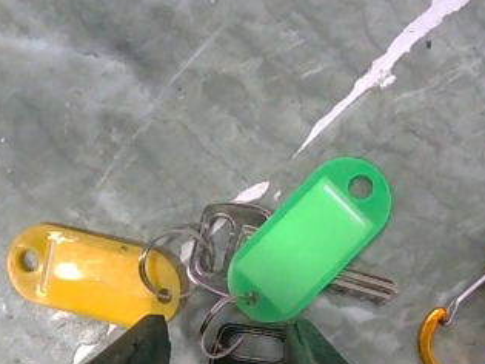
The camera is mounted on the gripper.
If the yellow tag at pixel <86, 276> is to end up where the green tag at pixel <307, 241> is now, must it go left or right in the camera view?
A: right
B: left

A

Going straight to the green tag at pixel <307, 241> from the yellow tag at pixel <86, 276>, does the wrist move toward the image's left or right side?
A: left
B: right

B

